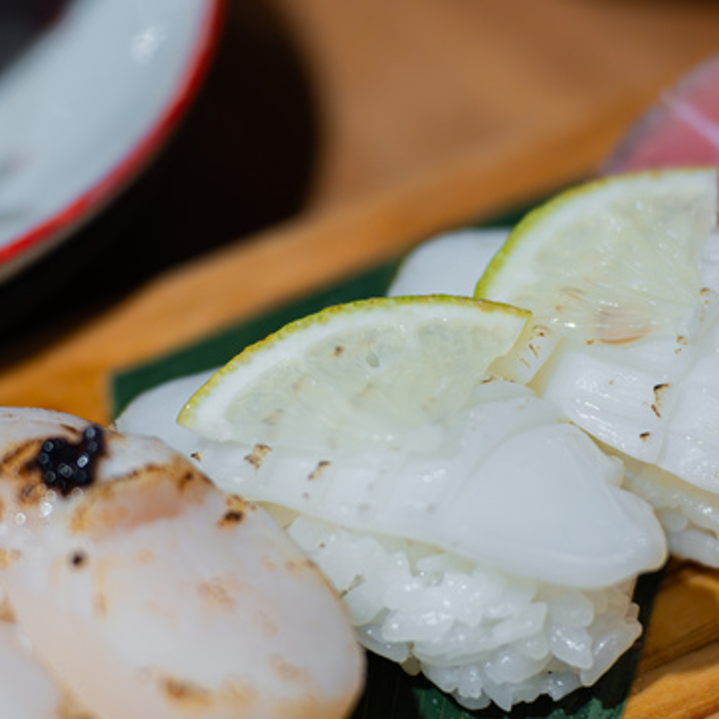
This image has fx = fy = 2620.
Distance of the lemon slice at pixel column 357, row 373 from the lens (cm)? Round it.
29 centimeters

